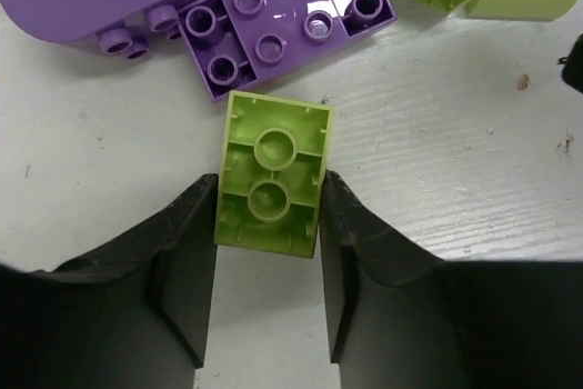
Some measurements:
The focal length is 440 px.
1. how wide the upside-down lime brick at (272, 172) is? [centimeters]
approximately 3.1cm
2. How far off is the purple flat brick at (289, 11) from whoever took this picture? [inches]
approximately 5.3in
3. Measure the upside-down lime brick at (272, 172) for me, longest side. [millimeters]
approximately 47mm
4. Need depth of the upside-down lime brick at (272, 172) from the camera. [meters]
approximately 0.135m
